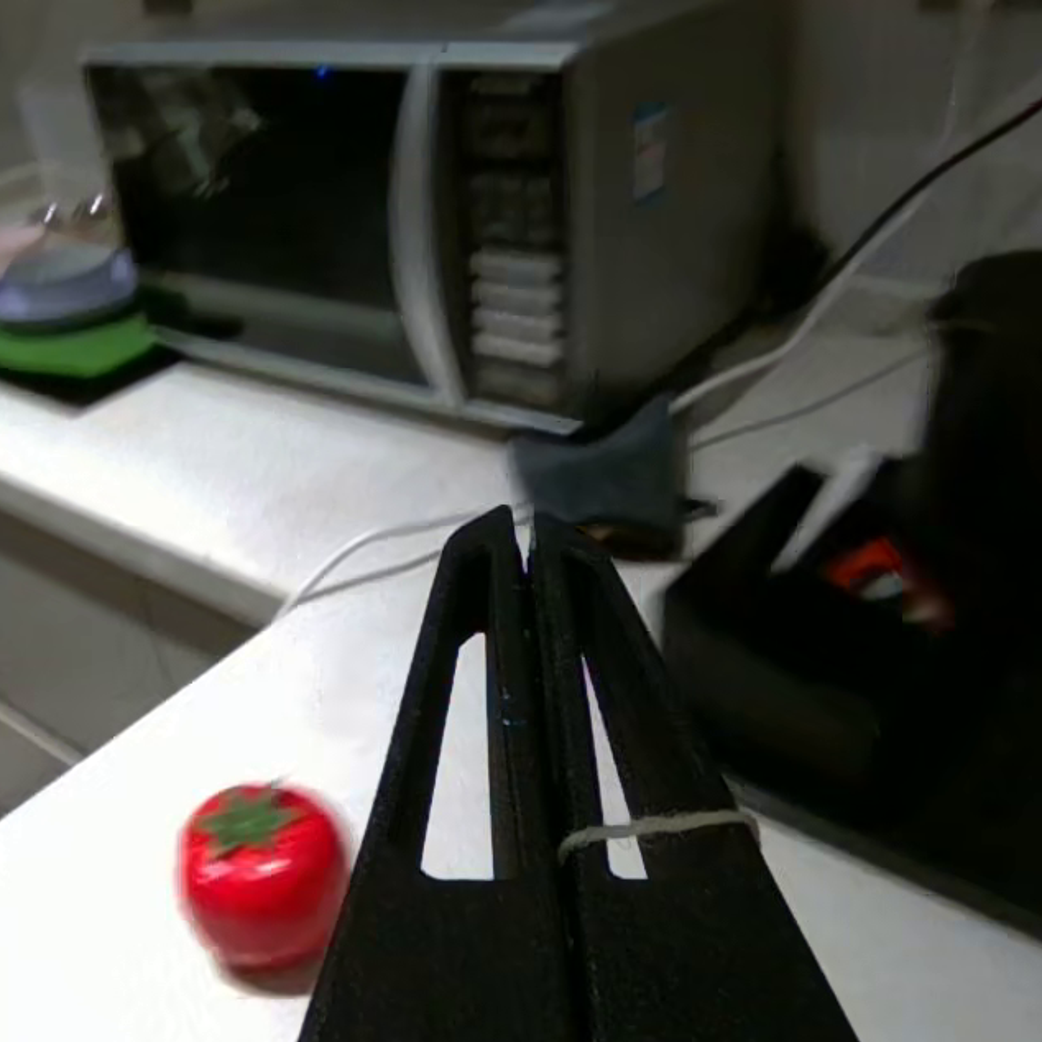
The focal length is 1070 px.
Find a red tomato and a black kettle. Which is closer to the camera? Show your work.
Red tomato: pixel (265, 873), depth ≈ 43.1 cm
Black kettle: pixel (1039, 498), depth ≈ 55.4 cm
Comparison: 43.1 < 55.4
Closer: red tomato
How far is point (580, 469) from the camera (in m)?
0.72
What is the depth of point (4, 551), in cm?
100.6
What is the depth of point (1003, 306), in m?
0.53
